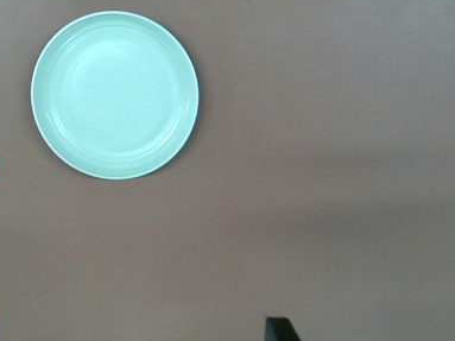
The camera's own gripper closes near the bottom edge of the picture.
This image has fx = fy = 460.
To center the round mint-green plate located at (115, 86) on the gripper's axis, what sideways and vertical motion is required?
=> 45 millimetres left, 103 millimetres up
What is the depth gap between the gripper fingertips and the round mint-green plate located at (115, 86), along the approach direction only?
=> approximately 412 millimetres
